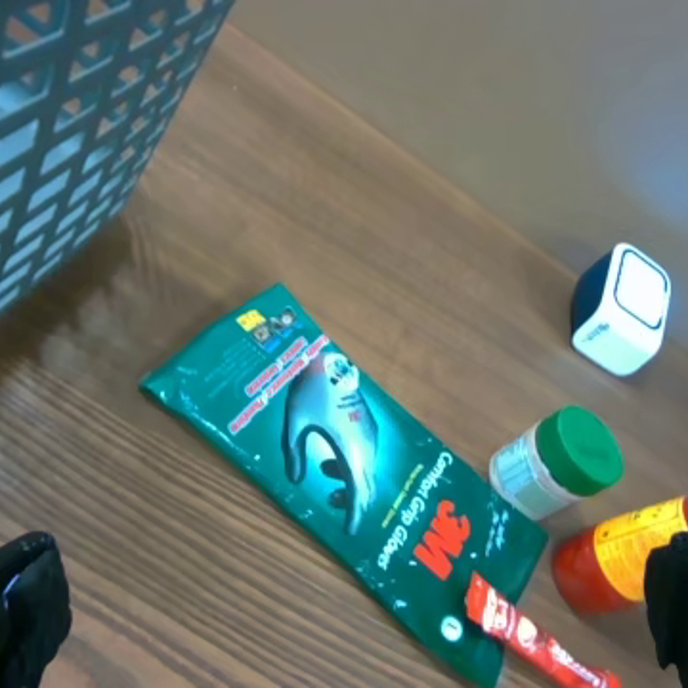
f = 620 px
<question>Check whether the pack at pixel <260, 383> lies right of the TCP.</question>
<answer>No.</answer>
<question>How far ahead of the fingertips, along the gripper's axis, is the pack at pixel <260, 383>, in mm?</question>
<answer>287</answer>
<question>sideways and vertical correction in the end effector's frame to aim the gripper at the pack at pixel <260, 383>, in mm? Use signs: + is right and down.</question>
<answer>[-71, +131]</answer>
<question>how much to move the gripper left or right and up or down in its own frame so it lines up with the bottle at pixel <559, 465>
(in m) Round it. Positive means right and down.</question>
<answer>[+0.14, +0.20]</answer>
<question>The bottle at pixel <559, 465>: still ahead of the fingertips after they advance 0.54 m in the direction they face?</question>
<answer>No.</answer>
